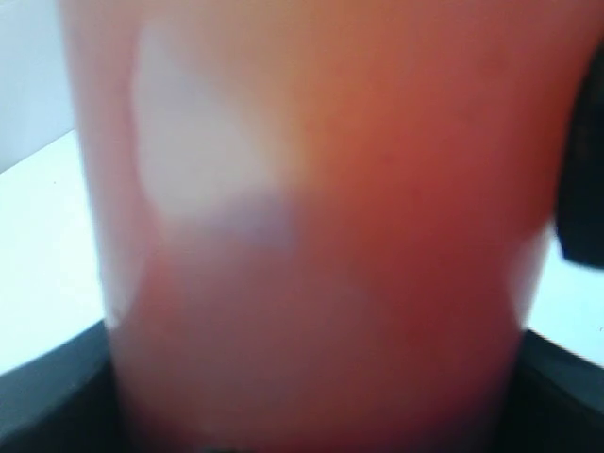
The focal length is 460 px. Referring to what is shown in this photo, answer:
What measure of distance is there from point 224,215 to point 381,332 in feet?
0.09

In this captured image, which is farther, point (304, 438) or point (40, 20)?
point (40, 20)

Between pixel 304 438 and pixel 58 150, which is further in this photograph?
pixel 58 150

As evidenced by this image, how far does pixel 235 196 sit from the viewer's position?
0.06 metres

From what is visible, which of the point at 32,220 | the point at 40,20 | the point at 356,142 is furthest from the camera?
the point at 40,20

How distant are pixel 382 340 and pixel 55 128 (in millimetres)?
618

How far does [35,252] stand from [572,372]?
0.39m

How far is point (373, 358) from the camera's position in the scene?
0.07 meters

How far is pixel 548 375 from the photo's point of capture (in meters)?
0.07

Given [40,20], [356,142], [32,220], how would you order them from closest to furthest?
[356,142] → [32,220] → [40,20]

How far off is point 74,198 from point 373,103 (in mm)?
448

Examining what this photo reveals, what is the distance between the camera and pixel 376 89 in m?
0.05

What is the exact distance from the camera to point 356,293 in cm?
6.2

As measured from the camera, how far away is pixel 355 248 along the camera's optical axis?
60mm

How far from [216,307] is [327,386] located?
20 mm

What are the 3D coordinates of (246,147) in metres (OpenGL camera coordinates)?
(-0.006, 0.007, -0.056)

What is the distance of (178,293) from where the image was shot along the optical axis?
0.07 m

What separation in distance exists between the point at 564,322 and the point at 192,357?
0.25 m

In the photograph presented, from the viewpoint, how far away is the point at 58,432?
2.59 inches

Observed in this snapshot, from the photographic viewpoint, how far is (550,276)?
0.950ft

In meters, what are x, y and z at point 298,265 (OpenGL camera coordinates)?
(0.000, -0.008, -0.061)

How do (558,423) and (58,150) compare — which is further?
(58,150)

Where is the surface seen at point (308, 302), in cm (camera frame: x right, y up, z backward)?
(0.1, -1.3, -6.3)
